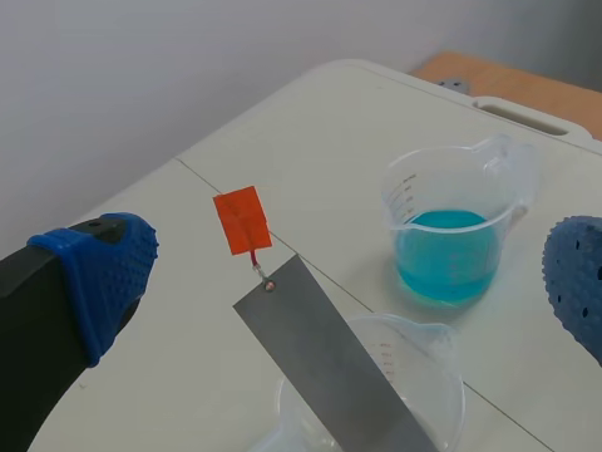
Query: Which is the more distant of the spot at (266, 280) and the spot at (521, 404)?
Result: The spot at (521, 404).
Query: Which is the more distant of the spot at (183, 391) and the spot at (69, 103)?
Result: The spot at (69, 103).
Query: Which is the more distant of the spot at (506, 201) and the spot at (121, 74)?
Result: The spot at (121, 74).
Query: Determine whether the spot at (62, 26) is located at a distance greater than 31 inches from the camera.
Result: No.
